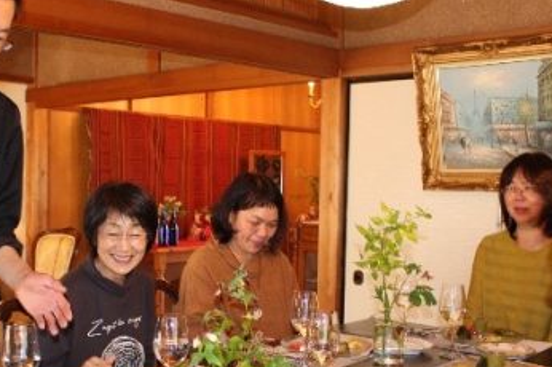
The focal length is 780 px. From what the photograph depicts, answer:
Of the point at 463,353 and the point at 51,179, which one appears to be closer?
the point at 463,353

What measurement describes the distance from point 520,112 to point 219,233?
1.48m

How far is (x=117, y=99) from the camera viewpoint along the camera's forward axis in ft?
19.0

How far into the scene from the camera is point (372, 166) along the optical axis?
4155 mm

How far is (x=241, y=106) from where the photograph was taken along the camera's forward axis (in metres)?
8.36

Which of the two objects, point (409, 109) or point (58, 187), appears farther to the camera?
point (58, 187)

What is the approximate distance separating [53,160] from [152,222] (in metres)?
4.47

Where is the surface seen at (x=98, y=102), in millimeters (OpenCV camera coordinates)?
(-1412, -639, 6112)

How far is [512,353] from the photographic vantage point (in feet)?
8.51

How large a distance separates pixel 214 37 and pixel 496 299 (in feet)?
5.38

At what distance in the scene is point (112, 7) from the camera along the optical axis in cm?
293

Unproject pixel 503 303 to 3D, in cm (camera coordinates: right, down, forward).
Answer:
(95, 51, 330)

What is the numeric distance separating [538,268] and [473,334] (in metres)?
0.59

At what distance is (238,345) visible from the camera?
1316 millimetres

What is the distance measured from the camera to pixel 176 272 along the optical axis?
263 inches

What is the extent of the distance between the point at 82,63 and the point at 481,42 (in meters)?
3.78

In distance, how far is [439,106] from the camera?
149 inches

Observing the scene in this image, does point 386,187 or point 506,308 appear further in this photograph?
point 386,187

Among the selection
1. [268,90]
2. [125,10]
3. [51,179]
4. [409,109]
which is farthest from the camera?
[268,90]

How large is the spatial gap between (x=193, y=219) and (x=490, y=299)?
13.9 ft

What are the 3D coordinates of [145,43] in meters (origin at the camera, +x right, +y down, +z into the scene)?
(-0.52, -0.56, 3.09)

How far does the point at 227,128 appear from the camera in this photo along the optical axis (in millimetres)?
7693

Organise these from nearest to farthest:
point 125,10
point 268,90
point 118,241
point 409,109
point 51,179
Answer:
point 118,241 → point 125,10 → point 409,109 → point 51,179 → point 268,90
